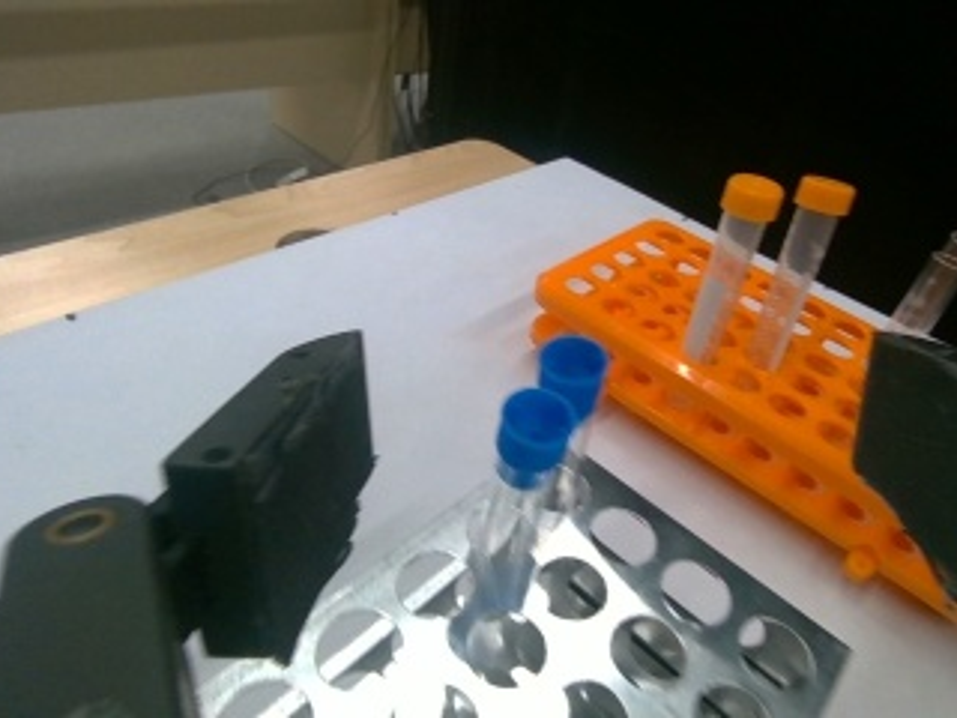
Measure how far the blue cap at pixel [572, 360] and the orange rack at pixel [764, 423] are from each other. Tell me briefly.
~0.146 metres
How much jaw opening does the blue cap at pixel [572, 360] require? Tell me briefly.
0.014 metres or so.
